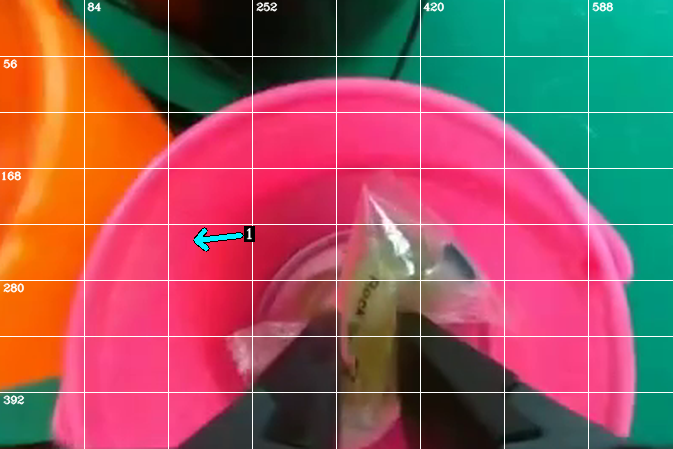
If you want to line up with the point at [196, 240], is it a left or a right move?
left
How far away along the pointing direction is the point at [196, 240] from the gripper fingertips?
82 mm
